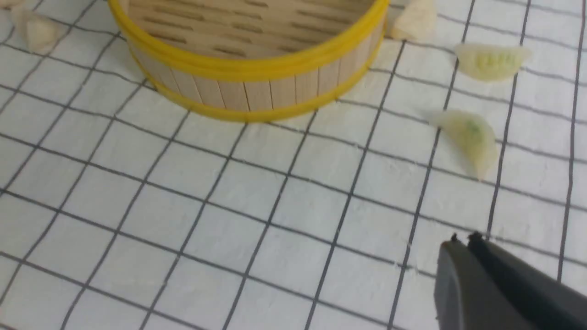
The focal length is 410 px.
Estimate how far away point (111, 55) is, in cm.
36.3
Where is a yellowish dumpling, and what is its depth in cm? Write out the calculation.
Pixel: (490, 62)
Edge pixels: (491, 80), (493, 45)
Span in pixels = sqrt((493 - 491)**2 + (80 - 45)**2) = 35 px
Actual span ~ 2.7 cm
Distance = focal length * actual span / span in pixels = 410 * 2.7 / 35 = 31.6 cm
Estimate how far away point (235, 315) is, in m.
0.263
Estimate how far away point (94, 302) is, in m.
0.269
